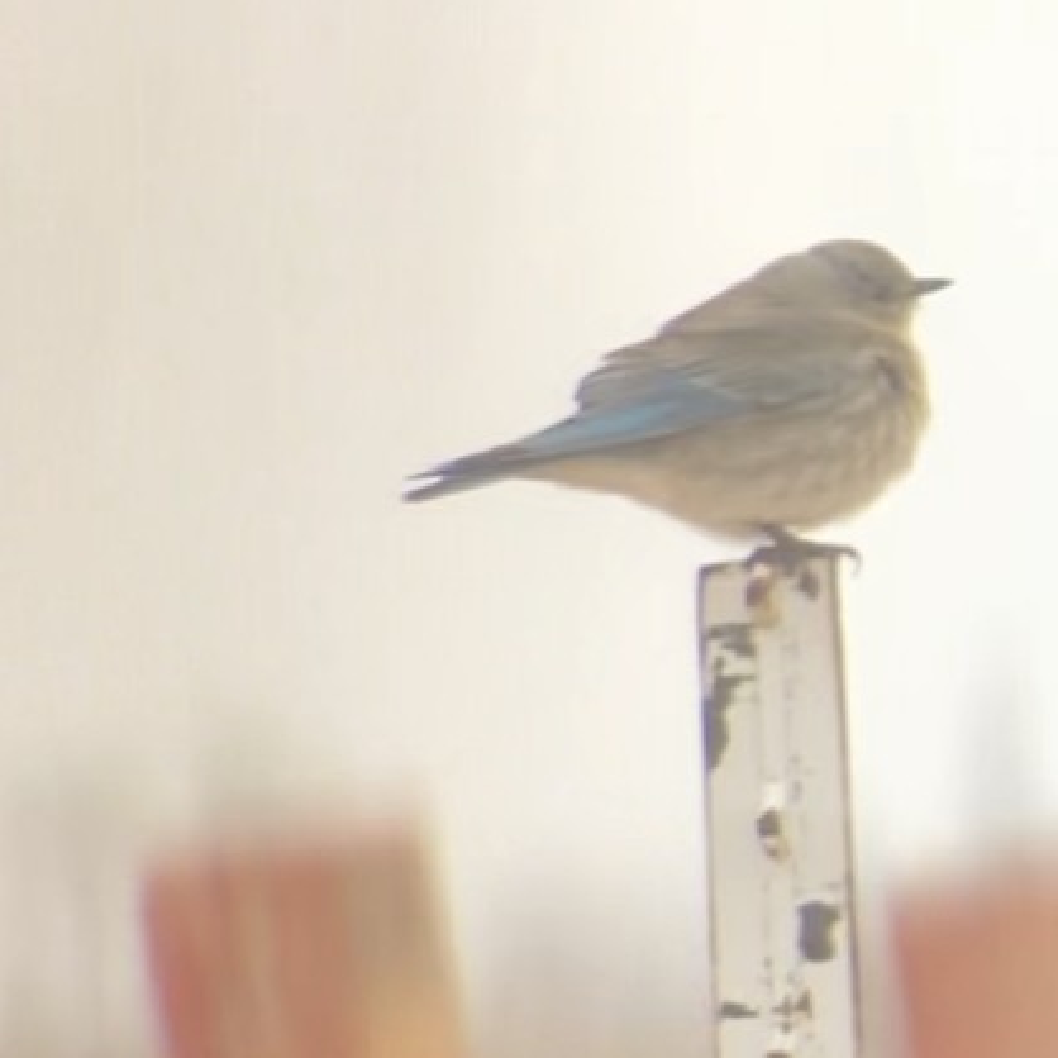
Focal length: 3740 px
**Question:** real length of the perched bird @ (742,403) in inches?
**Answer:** The estimated length of the perched bird @ (742,403) is 6.1 in.

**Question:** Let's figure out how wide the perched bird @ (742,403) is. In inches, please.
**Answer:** The perched bird @ (742,403) is roughly 2.7 in across.

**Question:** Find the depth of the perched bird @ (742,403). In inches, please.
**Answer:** The scene depth at the perched bird @ (742,403) is 39.2 in.

